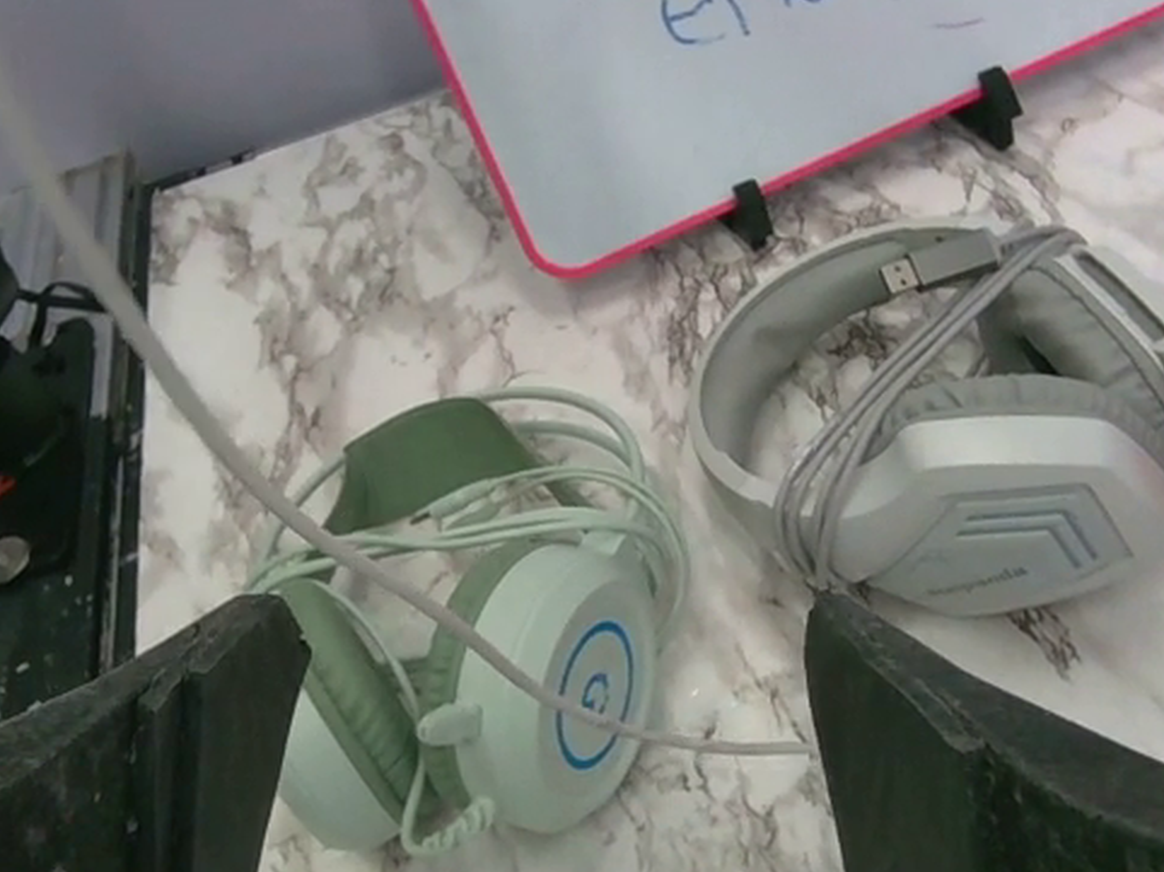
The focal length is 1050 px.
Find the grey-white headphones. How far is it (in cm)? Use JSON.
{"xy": [986, 489], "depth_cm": 34.6}
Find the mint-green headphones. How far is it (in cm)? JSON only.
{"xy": [580, 614], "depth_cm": 35.0}
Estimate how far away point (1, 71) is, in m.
0.72
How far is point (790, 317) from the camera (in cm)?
48.4
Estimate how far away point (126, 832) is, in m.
0.10
